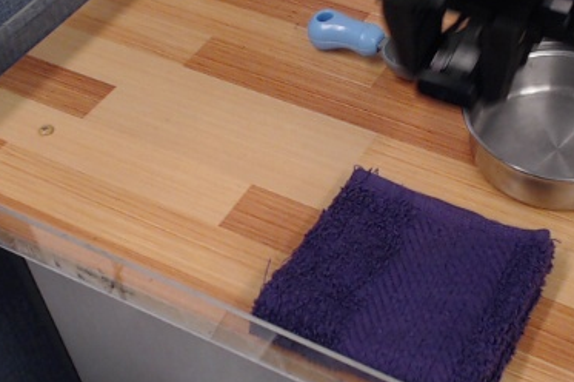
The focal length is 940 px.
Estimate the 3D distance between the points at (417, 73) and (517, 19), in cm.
6.4
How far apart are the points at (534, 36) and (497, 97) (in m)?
0.035
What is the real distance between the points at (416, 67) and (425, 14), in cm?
2.3
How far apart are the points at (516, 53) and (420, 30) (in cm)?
4.7
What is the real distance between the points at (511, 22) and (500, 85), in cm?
3.6
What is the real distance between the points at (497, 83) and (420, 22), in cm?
4.0
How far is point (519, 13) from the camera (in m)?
0.349
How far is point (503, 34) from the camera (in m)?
0.352
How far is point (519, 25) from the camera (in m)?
0.346
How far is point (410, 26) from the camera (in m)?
0.374
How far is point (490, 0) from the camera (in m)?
0.359
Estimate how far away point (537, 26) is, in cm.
35.4
